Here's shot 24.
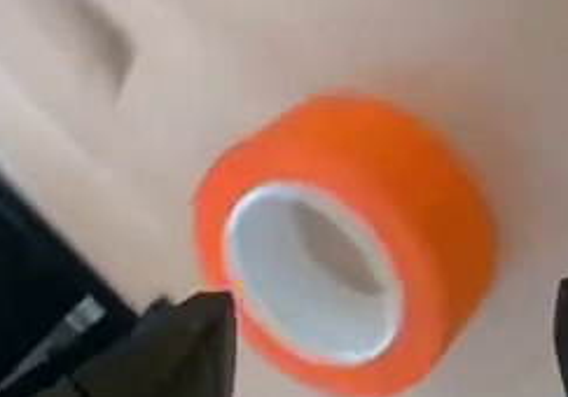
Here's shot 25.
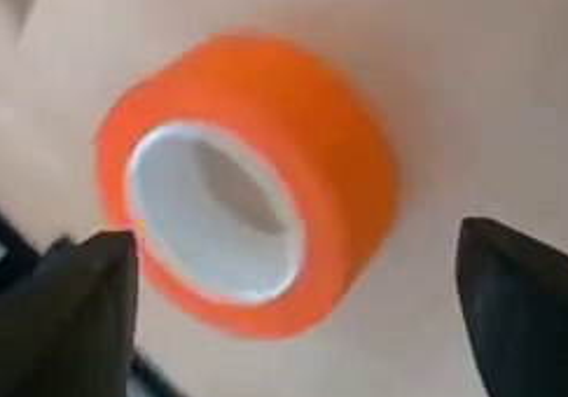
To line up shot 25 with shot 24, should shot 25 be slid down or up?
Down.
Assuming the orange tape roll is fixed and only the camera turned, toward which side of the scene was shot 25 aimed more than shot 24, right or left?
Right.
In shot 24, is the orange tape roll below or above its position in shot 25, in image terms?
Below.
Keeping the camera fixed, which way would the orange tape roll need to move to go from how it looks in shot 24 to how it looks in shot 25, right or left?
Left.
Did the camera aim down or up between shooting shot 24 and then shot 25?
Down.
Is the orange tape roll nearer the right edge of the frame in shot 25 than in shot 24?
No.
